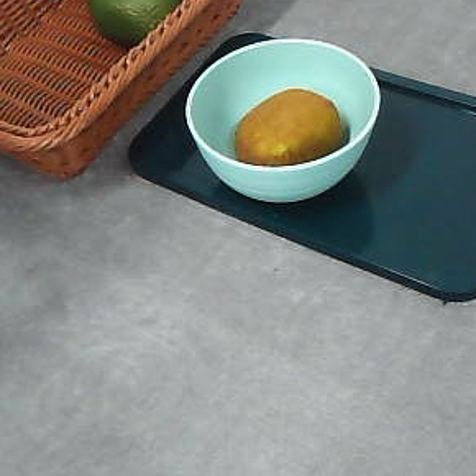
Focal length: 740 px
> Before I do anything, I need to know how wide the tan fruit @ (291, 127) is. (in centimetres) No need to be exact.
7 centimetres
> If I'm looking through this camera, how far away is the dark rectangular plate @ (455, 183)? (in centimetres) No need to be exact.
48 centimetres
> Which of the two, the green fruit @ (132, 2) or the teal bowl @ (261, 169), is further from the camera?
the green fruit
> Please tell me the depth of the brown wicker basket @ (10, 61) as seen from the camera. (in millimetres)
594 millimetres
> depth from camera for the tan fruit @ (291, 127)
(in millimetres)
462 millimetres
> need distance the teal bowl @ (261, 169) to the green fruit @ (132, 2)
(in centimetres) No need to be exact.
20 centimetres
